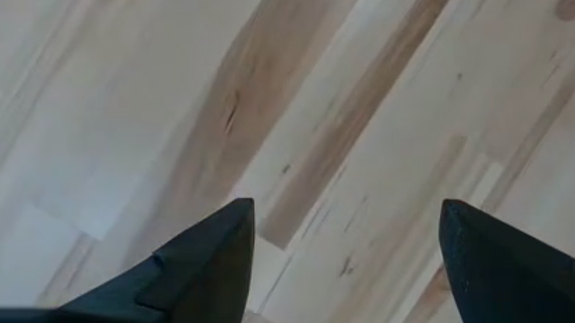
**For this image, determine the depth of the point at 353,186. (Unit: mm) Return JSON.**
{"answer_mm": 266}

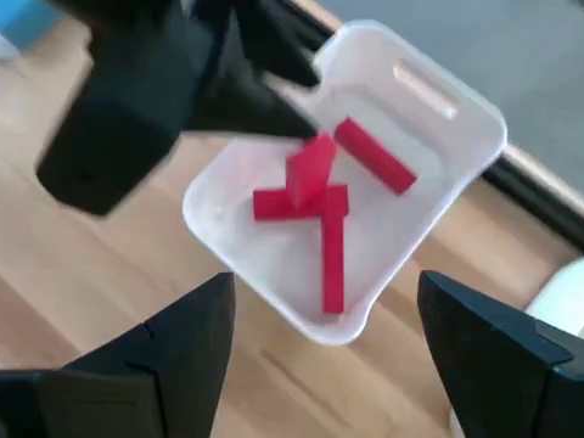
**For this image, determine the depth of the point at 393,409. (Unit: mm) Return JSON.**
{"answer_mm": 301}

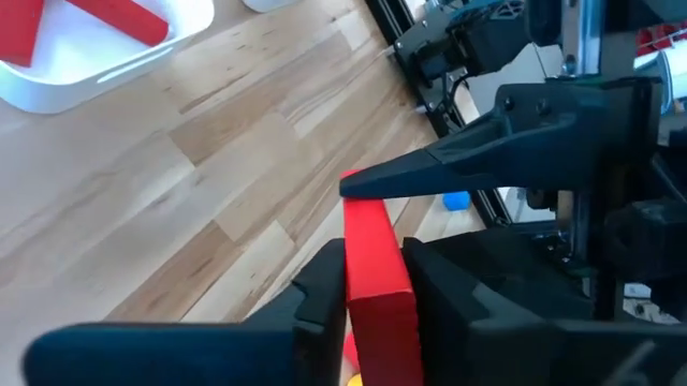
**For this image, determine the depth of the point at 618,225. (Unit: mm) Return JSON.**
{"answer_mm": 118}

